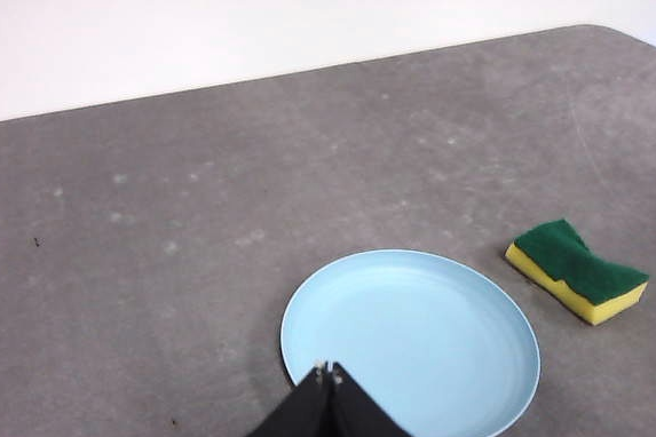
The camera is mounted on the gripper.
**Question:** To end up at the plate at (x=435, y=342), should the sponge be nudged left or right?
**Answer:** Left.

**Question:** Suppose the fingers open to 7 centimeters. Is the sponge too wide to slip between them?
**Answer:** No.

